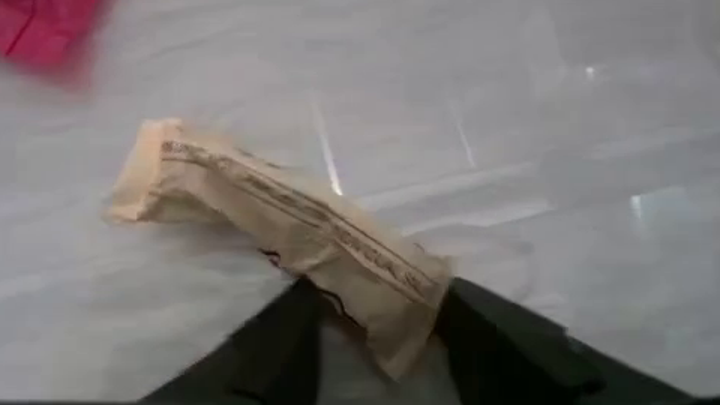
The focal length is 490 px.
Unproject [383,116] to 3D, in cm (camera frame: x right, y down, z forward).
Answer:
(0.5, -1.9, 10.9)

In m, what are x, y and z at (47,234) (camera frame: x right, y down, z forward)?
(-0.068, 0.007, 0.100)

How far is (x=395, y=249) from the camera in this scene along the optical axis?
0.312 ft

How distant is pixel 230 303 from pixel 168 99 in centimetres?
4.7

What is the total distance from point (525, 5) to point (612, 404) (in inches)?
3.56

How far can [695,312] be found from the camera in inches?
4.12

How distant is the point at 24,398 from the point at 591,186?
128 mm

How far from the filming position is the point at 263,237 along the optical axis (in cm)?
9.4

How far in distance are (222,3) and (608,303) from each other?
4.23 inches

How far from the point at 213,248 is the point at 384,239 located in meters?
0.04

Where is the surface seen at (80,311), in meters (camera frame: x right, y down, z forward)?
(-0.059, 0.023, 0.098)

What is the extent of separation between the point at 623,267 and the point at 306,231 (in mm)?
68

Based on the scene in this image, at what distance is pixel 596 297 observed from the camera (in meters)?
0.10

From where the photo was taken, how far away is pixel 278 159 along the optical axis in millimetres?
106

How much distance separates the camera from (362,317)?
0.309 ft

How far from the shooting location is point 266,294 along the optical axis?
0.322ft

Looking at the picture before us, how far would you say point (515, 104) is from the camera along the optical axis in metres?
0.11

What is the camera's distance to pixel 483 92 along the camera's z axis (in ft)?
0.36
